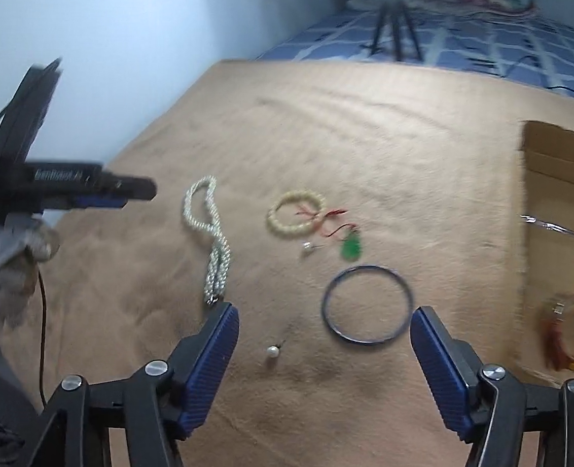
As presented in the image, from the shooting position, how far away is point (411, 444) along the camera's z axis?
0.16 meters

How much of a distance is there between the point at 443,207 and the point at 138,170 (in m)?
0.44

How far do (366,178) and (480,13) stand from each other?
0.96 meters

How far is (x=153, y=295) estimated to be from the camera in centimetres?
29.2

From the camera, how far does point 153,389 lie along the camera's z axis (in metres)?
0.07

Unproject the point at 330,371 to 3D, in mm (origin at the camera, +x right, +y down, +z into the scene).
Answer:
(29, 98, 206)

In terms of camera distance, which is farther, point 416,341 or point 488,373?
point 416,341

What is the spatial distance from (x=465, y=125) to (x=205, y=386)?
409mm

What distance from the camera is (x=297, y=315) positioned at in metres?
0.24

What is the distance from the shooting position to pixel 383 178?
31.4 cm

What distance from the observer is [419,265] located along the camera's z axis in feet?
0.79

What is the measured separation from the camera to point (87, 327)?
28.7cm

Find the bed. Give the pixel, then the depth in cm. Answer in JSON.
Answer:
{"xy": [369, 136], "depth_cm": 36.8}

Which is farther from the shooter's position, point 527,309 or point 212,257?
point 212,257

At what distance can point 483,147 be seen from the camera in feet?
1.01

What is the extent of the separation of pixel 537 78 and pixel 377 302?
58.9cm

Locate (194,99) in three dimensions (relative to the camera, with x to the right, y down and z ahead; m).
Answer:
(-0.194, -0.269, 0.578)

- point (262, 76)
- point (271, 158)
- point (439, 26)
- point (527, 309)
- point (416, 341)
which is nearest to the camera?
point (416, 341)
